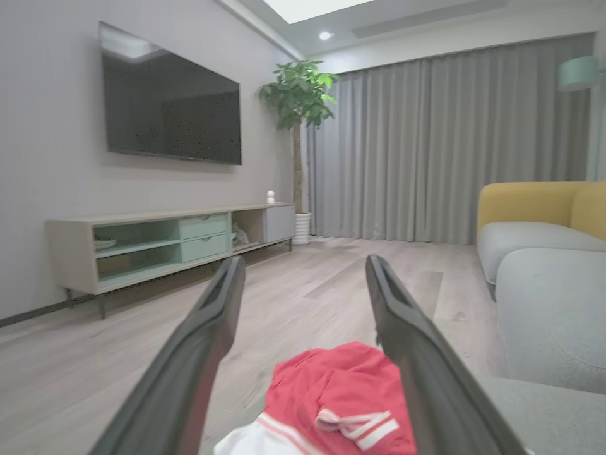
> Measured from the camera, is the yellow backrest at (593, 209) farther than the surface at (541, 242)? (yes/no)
yes
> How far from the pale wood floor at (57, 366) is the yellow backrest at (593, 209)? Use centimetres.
I'd say 294.4 centimetres.
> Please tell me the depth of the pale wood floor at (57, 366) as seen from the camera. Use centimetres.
It's 112.4 centimetres away.
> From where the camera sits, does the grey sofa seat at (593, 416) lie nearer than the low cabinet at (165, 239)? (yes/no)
yes
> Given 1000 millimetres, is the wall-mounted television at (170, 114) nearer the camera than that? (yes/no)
no
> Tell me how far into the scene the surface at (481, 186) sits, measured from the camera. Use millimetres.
Depth: 3317 millimetres.
